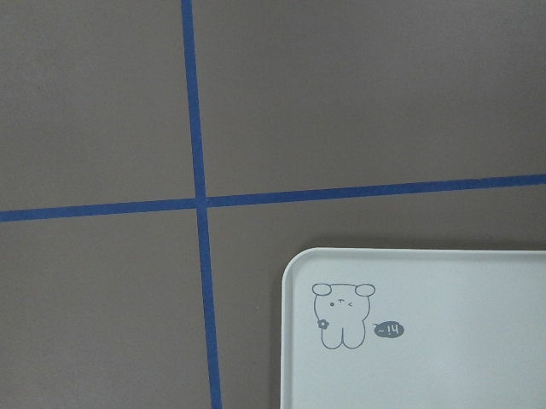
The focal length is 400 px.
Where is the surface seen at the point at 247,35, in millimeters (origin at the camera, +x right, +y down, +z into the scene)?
(-24, -163, 376)

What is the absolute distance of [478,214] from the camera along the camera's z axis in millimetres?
382

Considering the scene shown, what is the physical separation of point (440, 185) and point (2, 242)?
41.9 centimetres

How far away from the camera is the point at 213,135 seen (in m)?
0.38

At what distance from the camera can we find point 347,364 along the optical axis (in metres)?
0.38

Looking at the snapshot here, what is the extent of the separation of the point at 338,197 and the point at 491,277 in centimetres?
16.6

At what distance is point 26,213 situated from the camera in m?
0.37

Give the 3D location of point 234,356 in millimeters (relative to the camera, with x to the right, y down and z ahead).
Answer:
(-37, 143, 377)

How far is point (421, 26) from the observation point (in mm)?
379

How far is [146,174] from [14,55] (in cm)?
16.7

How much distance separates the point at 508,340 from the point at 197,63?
0.40m

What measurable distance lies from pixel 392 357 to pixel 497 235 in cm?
15.5

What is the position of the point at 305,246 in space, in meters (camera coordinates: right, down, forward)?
(0.031, 0.038, 0.379)

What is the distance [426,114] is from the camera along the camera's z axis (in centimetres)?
38.0

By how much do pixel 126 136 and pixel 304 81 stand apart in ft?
0.58

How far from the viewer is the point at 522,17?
381 mm

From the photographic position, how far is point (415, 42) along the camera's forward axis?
379 mm

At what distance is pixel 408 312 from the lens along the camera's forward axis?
1.241 ft
